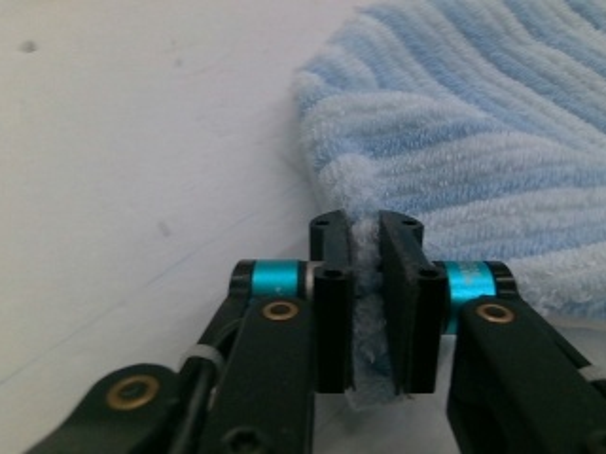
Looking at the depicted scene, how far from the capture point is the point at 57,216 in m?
0.125

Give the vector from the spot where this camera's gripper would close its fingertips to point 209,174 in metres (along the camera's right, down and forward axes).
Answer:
(-0.045, -0.024, 0.019)

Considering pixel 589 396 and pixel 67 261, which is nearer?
pixel 589 396

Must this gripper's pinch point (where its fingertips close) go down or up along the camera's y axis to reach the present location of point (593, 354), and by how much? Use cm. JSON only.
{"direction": "down", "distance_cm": 2.2}

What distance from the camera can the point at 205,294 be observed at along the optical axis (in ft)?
0.369

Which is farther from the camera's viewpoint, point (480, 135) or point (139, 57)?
point (139, 57)

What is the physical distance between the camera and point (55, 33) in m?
0.166

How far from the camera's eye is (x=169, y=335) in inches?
4.22

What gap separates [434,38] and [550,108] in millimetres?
48

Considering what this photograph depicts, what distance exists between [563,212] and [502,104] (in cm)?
5.2

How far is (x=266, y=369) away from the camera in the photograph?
57mm

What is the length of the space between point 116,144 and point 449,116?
0.105 meters

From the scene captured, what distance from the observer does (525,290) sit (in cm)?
8.9

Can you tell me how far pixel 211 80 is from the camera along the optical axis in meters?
0.153

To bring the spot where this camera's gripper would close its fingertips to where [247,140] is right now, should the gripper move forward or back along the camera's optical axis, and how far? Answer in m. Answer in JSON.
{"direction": "forward", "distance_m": 0.025}

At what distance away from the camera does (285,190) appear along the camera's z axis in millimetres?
129

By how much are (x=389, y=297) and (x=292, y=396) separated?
0.125 ft

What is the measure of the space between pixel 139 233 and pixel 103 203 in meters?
0.017

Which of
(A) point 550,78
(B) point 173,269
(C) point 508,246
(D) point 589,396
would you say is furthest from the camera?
(A) point 550,78

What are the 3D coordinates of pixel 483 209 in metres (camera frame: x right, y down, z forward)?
(0.045, -0.004, 0.100)

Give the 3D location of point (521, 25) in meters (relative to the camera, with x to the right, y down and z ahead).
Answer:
(0.082, -0.076, 0.150)

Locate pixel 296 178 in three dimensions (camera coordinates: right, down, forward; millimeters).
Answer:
(-2, -15, 129)

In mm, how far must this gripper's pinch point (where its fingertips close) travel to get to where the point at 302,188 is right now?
28

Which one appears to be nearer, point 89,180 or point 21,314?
point 21,314

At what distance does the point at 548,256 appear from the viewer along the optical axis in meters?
0.092

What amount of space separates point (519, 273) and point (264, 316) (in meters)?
0.060

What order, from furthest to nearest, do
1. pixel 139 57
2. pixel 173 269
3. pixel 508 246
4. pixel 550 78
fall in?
pixel 139 57 > pixel 550 78 > pixel 173 269 > pixel 508 246
